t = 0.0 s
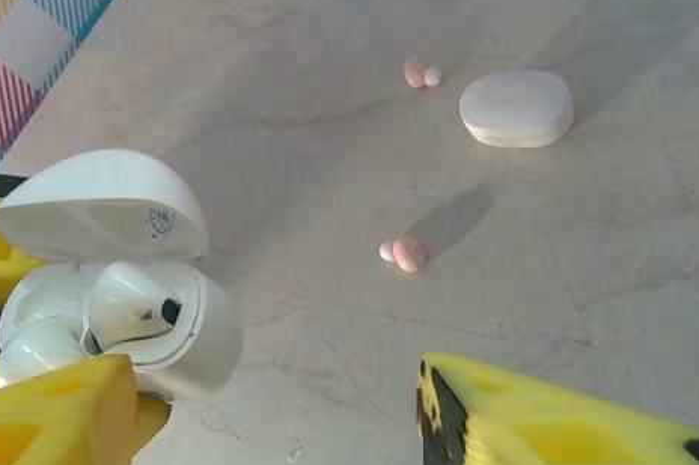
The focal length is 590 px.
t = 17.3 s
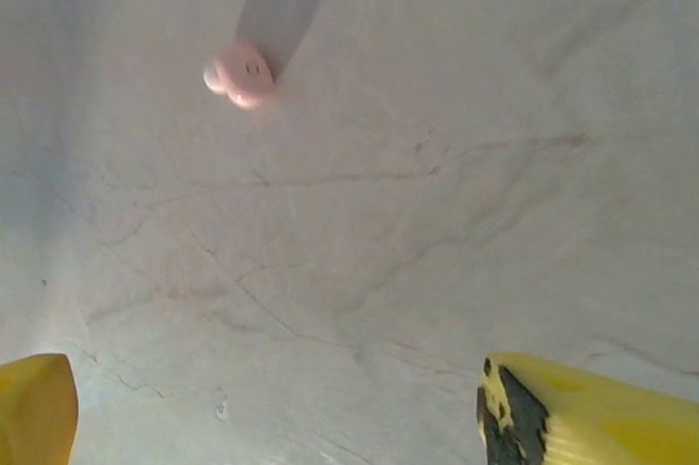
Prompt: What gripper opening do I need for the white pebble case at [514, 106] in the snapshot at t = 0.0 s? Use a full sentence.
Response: A gripper closing on the white pebble case at [514, 106] in the snapshot at t = 0.0 s needs an opening of about 59 mm.

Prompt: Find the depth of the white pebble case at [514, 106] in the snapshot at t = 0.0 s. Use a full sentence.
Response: The distance between the lens and the white pebble case at [514, 106] in the snapshot at t = 0.0 s is 326 mm.

